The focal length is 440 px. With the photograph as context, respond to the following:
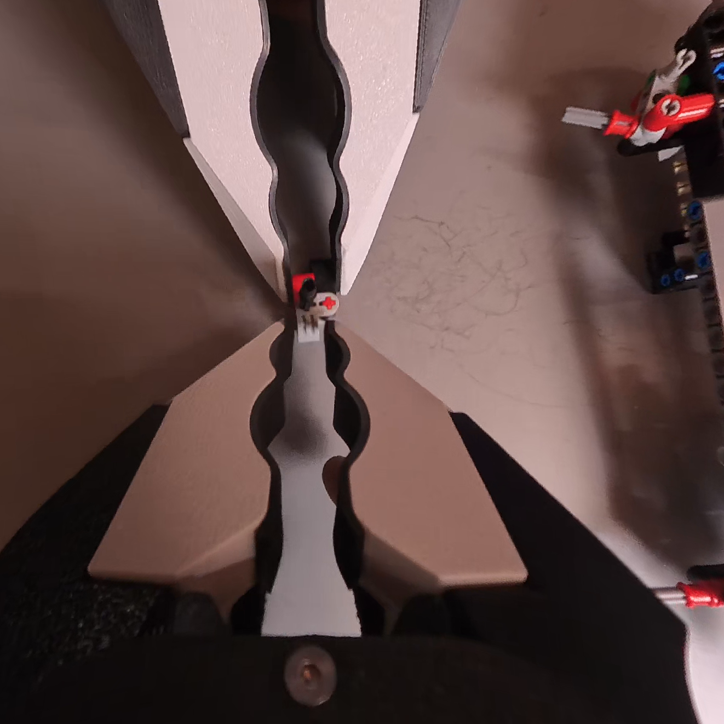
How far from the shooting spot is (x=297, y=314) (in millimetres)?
160

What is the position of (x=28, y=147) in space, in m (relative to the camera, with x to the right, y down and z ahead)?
(-0.134, -0.086, 0.162)

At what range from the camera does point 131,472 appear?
75 mm

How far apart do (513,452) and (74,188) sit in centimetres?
20.0

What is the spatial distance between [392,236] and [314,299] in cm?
4.8

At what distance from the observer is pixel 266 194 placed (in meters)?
0.133

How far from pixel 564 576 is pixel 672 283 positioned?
0.498 ft

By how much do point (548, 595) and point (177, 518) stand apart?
5.6cm

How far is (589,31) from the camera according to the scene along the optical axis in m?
0.207

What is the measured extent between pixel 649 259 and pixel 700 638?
143 millimetres

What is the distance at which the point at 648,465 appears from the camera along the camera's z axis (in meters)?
0.183

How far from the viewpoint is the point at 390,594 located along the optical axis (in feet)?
0.241

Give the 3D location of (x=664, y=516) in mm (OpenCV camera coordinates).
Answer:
(111, 58, 181)

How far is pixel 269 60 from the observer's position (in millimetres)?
183

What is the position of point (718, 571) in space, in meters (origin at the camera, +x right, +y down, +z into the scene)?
(0.116, 0.070, 0.161)

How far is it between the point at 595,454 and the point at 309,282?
12.7cm

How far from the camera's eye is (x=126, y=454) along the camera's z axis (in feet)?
0.257

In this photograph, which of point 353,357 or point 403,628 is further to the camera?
point 353,357

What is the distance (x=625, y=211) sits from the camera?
197mm
